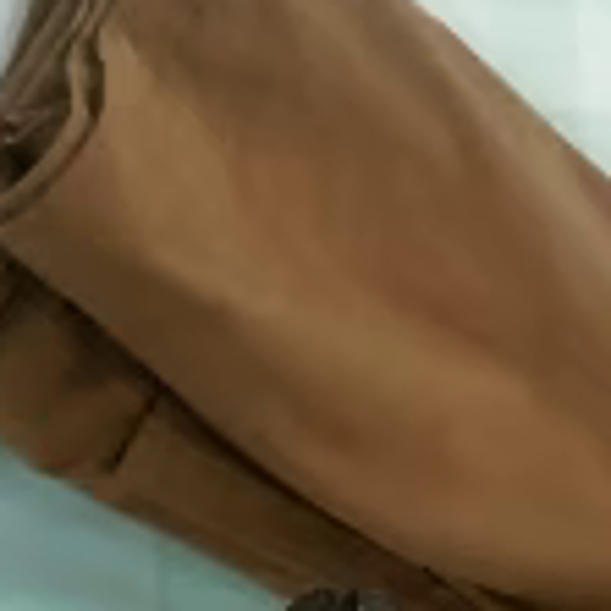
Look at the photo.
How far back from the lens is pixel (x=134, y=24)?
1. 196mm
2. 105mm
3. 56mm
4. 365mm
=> 4.
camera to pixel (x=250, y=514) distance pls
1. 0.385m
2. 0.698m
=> 1.
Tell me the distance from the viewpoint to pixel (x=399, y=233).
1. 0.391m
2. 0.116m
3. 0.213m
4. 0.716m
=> 1.
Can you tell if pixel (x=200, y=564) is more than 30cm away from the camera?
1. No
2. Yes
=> 2.
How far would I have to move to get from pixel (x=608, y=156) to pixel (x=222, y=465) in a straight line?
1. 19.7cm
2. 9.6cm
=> 1.
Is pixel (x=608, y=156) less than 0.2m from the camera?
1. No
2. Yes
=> 1.
